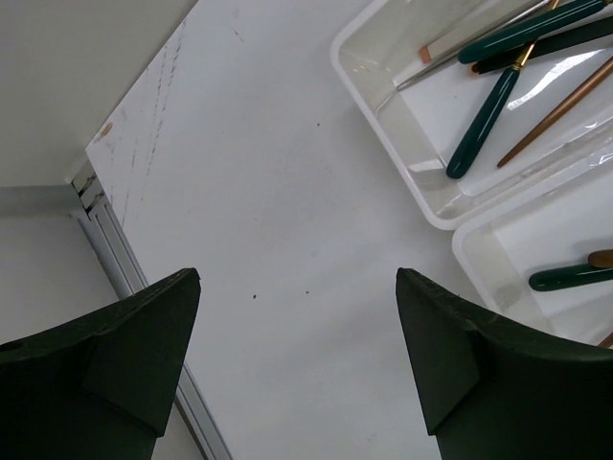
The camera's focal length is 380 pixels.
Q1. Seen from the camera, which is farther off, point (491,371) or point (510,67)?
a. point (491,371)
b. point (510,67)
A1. b

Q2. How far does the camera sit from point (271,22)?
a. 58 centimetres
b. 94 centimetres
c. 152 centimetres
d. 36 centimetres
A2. d

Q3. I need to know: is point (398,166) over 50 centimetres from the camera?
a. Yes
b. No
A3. b

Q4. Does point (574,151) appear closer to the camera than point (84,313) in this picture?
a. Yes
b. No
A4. a

